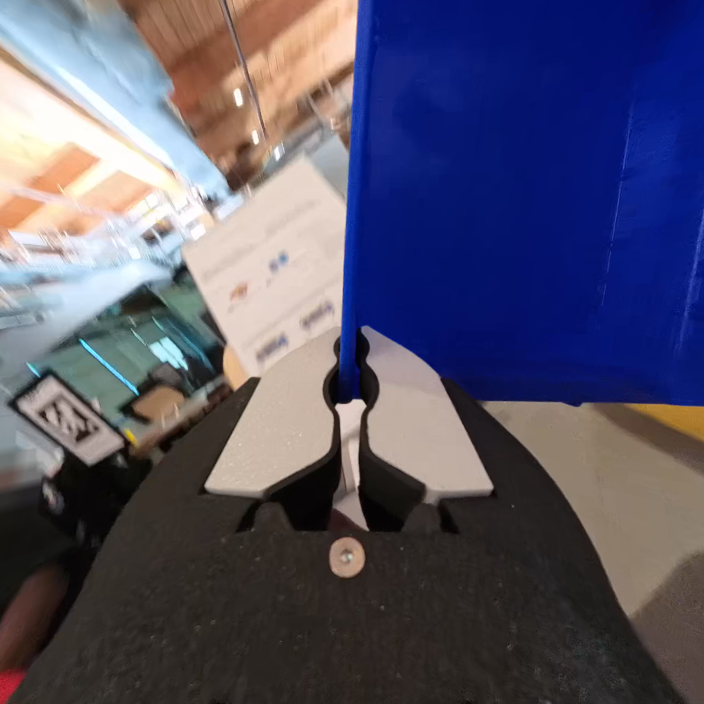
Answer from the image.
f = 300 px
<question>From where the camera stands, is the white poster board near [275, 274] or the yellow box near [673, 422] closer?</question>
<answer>the yellow box</answer>
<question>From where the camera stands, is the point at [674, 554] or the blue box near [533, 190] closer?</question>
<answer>the blue box near [533, 190]</answer>
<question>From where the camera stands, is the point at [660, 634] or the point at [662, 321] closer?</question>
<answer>the point at [662, 321]</answer>
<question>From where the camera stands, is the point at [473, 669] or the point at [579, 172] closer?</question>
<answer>the point at [473, 669]</answer>
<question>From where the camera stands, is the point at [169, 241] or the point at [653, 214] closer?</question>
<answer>the point at [653, 214]</answer>
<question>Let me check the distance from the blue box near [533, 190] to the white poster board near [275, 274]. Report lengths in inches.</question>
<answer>14.9 in</answer>
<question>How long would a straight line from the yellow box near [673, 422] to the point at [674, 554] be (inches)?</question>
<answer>5.0 in</answer>
